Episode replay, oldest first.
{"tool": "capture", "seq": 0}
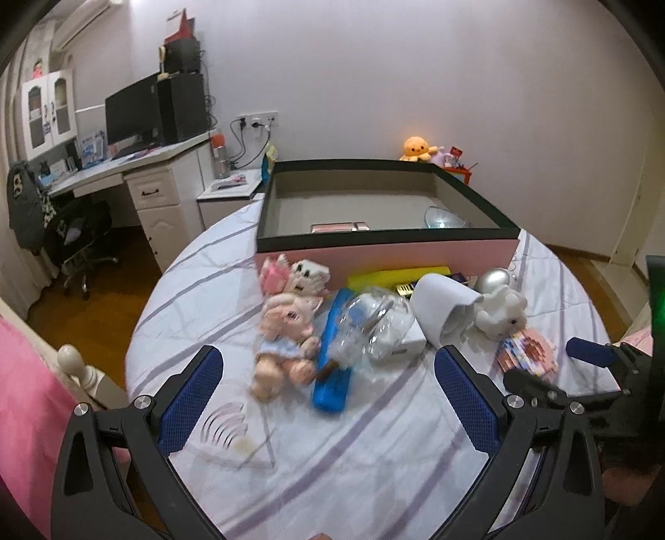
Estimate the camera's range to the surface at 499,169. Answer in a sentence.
From the lens, the surface at 499,169 is about 50.1 in away.
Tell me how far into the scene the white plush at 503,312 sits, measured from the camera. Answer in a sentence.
The range from the camera to the white plush at 503,312 is 6.5 in.
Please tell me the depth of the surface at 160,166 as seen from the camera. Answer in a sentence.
From the lens, the surface at 160,166 is about 34.1 in away.
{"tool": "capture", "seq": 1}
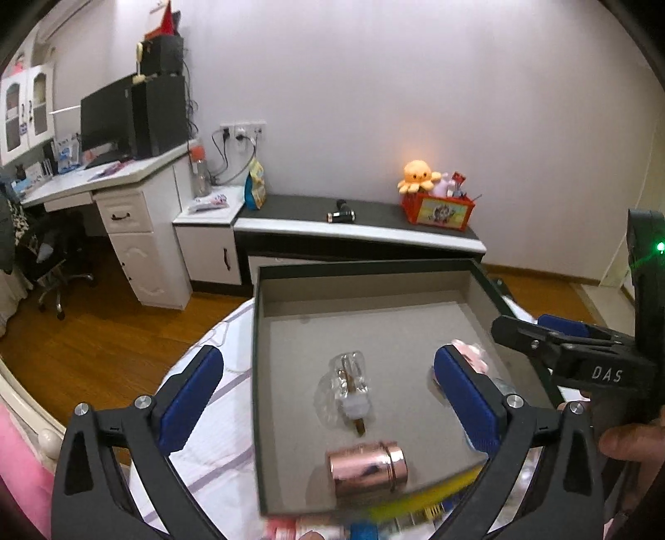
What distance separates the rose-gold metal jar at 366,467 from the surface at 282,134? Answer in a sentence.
From the rose-gold metal jar at 366,467 to the surface at 282,134 it is 50.6 in.
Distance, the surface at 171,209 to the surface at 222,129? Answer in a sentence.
From the surface at 171,209 to the surface at 222,129 it is 18.9 in.
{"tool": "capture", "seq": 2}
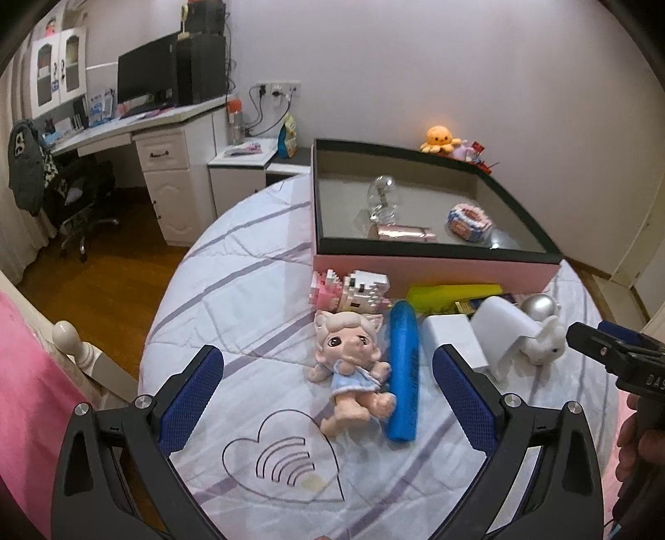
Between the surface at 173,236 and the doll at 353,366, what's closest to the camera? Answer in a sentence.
In the comparison between the surface at 173,236 and the doll at 353,366, the closer to the camera is the doll at 353,366.
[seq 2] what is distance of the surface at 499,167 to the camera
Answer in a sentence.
The camera sees the surface at 499,167 at a depth of 47.7 in.
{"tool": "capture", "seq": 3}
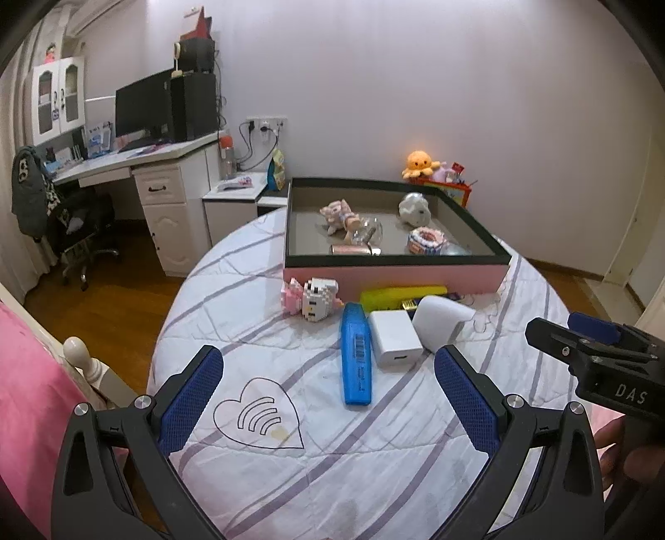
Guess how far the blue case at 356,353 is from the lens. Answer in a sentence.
The camera depth at the blue case at 356,353 is 8.1 in.
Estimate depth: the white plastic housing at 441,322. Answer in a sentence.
The white plastic housing at 441,322 has a depth from the camera of 8.2 in.
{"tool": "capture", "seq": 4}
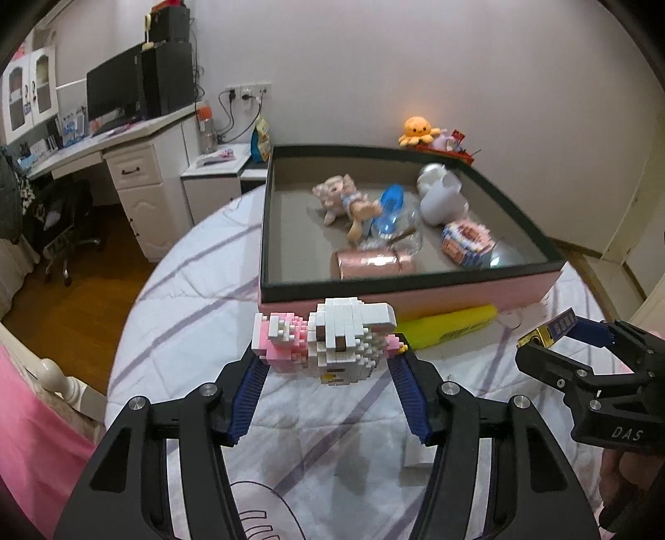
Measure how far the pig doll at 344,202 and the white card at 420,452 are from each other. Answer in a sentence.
Taking depth into account, the pig doll at 344,202 and the white card at 420,452 are 8.4 in apart.
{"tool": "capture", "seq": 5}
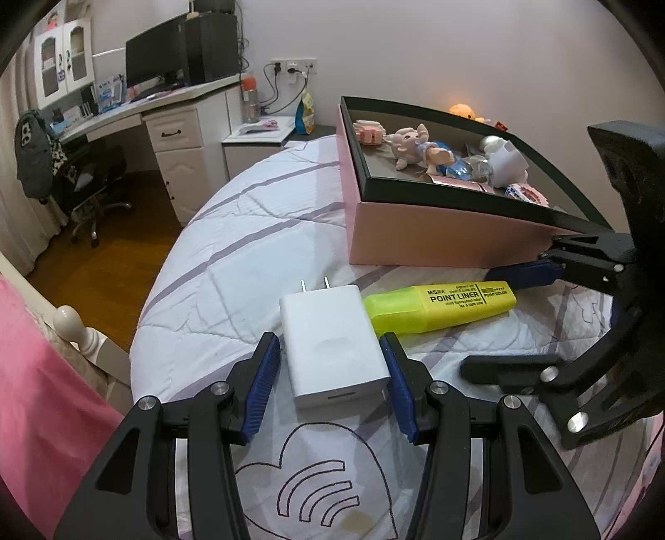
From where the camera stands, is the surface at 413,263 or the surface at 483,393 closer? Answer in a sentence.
Comparing the surface at 413,263 and the surface at 483,393, the smaller distance from the camera belongs to the surface at 483,393.
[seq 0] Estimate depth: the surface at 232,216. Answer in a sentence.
The distance from the camera to the surface at 232,216 is 13.8 in.
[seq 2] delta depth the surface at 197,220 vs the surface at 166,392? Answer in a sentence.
The range offset of the surface at 197,220 beyond the surface at 166,392 is 41.7 in.
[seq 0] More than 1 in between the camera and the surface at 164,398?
Yes
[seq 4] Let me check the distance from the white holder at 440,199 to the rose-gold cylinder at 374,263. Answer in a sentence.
From the white holder at 440,199 to the rose-gold cylinder at 374,263 it is 5.8 in.
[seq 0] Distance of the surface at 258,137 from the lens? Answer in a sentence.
The surface at 258,137 sits 50.1 in from the camera.
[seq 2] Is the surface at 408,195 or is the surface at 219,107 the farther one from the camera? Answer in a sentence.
In terms of distance to the camera, between the surface at 408,195 and the surface at 219,107 the larger belongs to the surface at 219,107.
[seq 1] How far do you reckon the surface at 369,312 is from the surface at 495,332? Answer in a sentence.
As the crow flies, the surface at 369,312 to the surface at 495,332 is 6.8 in.
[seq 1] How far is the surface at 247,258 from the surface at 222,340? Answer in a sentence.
Going straight from the surface at 247,258 to the surface at 222,340 covers 36.7 in.
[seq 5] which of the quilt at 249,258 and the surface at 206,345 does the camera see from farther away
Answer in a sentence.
Checking the quilt at 249,258 against the surface at 206,345, the farther from the camera turns out to be the quilt at 249,258.
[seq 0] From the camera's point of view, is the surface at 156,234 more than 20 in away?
Yes
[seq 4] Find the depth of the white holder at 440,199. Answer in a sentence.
From the lens, the white holder at 440,199 is about 9.8 in away.
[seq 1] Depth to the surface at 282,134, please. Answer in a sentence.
Measured from the camera, the surface at 282,134 is 43.6 in away.
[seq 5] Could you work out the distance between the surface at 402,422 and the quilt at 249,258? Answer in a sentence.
The distance from the surface at 402,422 to the quilt at 249,258 is 4.8 in.
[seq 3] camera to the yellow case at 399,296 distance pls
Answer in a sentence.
The distance from the camera to the yellow case at 399,296 is 10.1 in.
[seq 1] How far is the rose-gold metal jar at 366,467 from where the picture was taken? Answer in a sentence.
From the look of it, the rose-gold metal jar at 366,467 is 5.2 in from the camera.
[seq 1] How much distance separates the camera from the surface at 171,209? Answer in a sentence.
Looking through the camera, the surface at 171,209 is about 37.8 in away.
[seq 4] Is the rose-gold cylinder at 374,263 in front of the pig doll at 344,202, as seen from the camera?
Yes
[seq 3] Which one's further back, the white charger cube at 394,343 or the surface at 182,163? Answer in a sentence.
When the white charger cube at 394,343 and the surface at 182,163 are compared by camera distance, the farther is the surface at 182,163.
